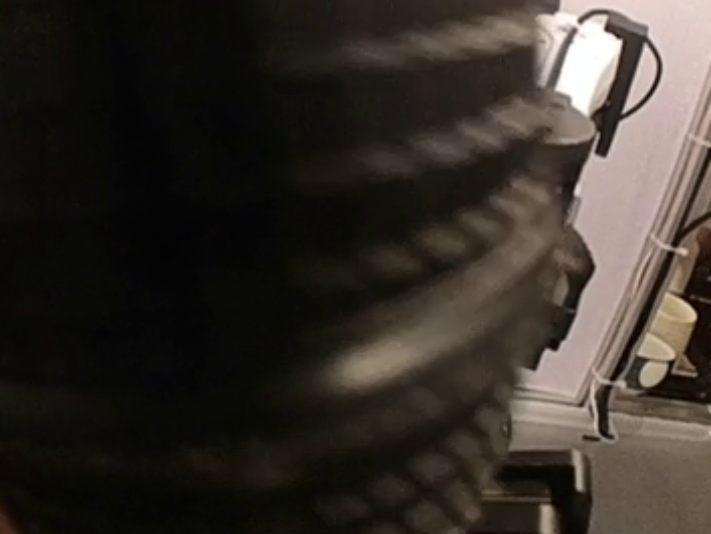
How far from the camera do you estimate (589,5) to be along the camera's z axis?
1.879ft

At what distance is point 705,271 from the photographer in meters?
1.203

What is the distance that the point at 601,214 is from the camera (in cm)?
66.7

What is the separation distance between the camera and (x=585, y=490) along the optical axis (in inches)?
5.86

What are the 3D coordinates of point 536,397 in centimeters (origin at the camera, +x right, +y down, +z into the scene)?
(20.9, 14.8, 75.1)

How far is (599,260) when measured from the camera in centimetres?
69.1

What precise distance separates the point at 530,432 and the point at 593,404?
10.3 cm

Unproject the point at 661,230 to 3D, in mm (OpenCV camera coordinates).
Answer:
(320, -38, 661)

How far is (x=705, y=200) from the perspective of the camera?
633 millimetres

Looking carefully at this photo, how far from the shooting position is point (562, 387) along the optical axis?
2.493 feet

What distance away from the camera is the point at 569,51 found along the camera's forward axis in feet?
1.242

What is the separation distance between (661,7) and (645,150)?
14.3 centimetres

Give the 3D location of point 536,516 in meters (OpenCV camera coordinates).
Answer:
(0.042, 0.057, 0.145)

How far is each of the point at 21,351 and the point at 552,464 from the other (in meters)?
0.136

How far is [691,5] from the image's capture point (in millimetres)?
573
